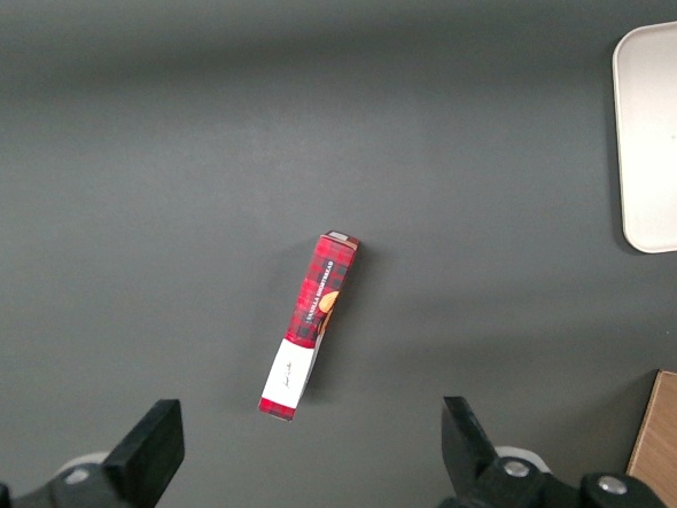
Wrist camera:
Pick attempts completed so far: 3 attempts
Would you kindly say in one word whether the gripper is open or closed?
Open
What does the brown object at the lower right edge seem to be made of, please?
Wood or wood-look board
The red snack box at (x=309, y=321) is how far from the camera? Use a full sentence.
The red snack box at (x=309, y=321) has a depth from the camera of 19.1 inches.
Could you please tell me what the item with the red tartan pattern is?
It is a slim box of packaged food, apparently shortbread.
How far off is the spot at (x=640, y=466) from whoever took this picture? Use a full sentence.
Along the camera's viewing axis, the spot at (x=640, y=466) is 21.9 inches out.
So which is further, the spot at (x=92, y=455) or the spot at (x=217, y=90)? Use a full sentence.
Of the spot at (x=92, y=455) and the spot at (x=217, y=90), the more remote from the camera is the spot at (x=92, y=455).
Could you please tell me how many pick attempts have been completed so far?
3 attempts
